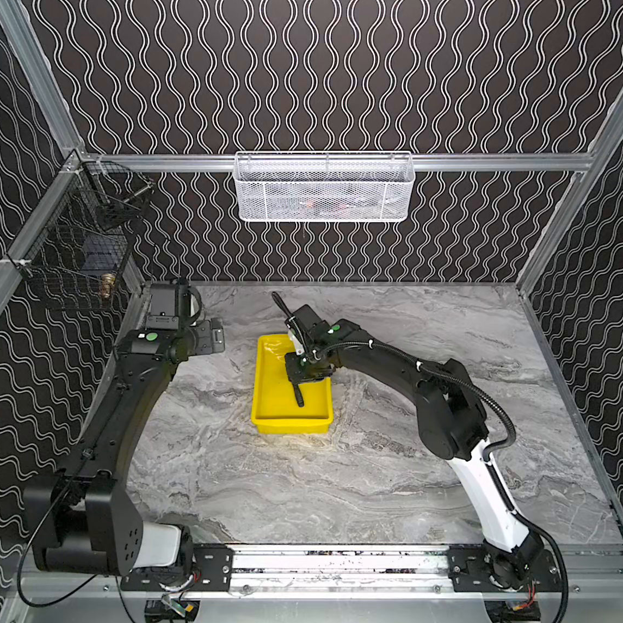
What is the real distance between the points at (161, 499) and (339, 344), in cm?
51.0
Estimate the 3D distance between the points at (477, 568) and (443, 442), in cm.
35.4
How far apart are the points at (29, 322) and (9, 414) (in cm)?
17.5
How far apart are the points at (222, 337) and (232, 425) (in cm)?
27.3
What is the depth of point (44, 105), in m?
0.834
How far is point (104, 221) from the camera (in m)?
0.932
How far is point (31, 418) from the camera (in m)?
0.801
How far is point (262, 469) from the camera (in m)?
0.885
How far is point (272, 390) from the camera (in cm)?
98.8
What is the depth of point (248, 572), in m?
0.772
